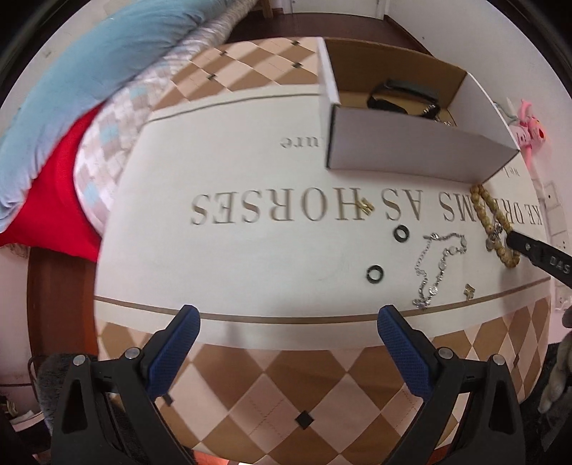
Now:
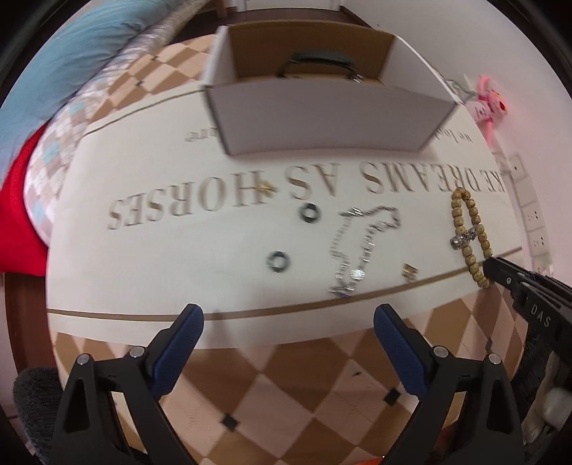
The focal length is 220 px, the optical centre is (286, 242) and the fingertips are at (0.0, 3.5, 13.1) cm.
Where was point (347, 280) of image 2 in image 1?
[426, 294]
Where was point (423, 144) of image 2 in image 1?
[486, 180]
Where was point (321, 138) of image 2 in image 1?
[412, 167]
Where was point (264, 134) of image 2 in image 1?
[368, 156]
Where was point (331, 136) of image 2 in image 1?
[421, 166]
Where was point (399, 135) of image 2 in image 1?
[471, 171]
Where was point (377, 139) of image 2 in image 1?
[453, 173]
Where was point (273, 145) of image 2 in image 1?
[371, 166]
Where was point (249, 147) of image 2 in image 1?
[350, 165]
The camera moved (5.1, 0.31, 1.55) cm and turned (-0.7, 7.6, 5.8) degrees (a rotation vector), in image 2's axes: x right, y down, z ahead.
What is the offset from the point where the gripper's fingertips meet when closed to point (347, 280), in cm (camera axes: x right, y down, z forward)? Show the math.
Same point in image 1: (426, 294)
Lens distortion: too large to triangulate
Estimated depth ≈ 14.1 cm
Right of the camera = (x − centre x) × depth / focal length = (347 − 286) × 14.1 / 220 = 3.9 cm
Down from the camera = (y − centre y) × depth / focal length = (280 − 242) × 14.1 / 220 = 2.4 cm
From the fingertips = (right, down, depth) − fingertips = (3.9, 2.4, 14.1) − (0.0, 3.5, 13.1) = (3.9, -1.1, 1.0) cm
Would closing now pinch that exact spot? maybe
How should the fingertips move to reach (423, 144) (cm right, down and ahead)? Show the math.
Same point in image 1: (486, 180)
Lens distortion: too large to triangulate
Estimated depth ≈ 15.6 cm
Right of the camera ≈ 12.4 cm
Down from the camera ≈ -8.9 cm
From the fingertips = (right, down, depth) − fingertips = (12.4, -8.9, 15.6) − (0.0, 3.5, 13.1) = (12.4, -12.4, 2.5) cm
Would closing now pinch that exact spot? no
